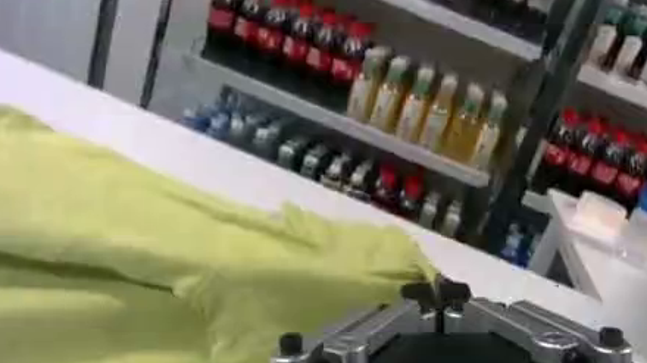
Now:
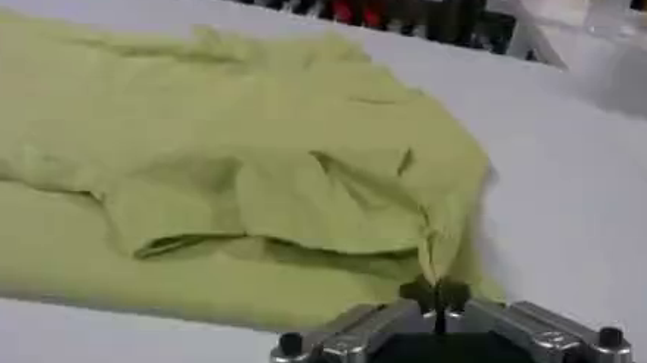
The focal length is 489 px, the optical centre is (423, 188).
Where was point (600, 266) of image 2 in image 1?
out of view
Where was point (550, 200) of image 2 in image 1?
out of view
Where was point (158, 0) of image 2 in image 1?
[236, 165]
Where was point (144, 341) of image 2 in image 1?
out of view
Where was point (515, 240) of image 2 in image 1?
out of view
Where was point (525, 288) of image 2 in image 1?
out of view
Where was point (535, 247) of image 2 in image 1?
out of view
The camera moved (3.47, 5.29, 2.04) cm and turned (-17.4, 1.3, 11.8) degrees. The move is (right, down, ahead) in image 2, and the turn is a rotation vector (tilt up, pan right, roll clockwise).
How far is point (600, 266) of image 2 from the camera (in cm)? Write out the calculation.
Same point in image 1: out of view, so can't triangulate
Depth ≈ 28.2 cm
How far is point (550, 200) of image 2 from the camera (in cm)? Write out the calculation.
Same point in image 1: out of view, so can't triangulate
Depth ≈ 33.3 cm
